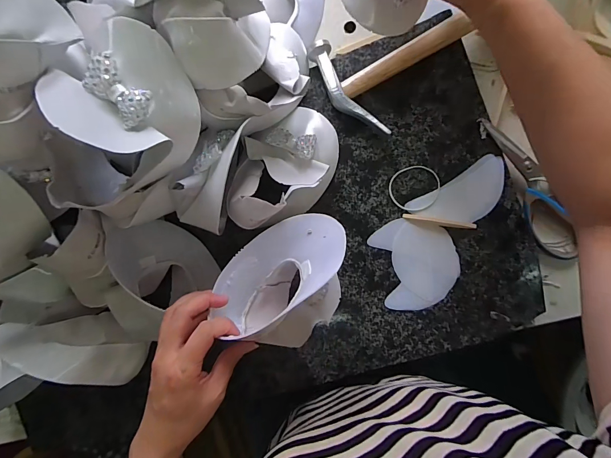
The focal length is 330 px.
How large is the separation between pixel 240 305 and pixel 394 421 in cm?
19.5

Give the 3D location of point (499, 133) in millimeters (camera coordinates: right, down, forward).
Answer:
(222, -110, 380)

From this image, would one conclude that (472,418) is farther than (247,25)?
No

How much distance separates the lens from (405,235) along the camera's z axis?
1.310ft

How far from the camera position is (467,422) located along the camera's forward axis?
26.4 centimetres

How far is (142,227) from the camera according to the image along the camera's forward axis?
0.402 meters

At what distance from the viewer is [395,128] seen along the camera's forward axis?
1.316ft

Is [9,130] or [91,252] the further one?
[91,252]

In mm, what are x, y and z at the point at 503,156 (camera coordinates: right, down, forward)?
(228, -84, 381)

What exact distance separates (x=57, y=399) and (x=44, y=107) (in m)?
0.455

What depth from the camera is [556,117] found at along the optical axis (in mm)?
247

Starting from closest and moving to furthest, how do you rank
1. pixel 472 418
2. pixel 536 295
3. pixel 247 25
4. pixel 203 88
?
pixel 472 418
pixel 203 88
pixel 247 25
pixel 536 295

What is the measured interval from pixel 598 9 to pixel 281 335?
19.61 inches

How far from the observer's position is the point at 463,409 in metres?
0.276

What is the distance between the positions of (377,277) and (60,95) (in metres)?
0.357

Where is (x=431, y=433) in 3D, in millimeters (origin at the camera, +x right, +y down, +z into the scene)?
(104, 168, 272)

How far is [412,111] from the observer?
1.304 ft

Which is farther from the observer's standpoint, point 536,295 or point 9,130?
point 536,295

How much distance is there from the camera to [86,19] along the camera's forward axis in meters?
0.313

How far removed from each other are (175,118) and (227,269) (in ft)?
0.527

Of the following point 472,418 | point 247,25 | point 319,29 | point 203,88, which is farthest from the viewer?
point 319,29

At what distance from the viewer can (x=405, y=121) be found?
0.399m

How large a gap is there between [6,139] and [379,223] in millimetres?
358
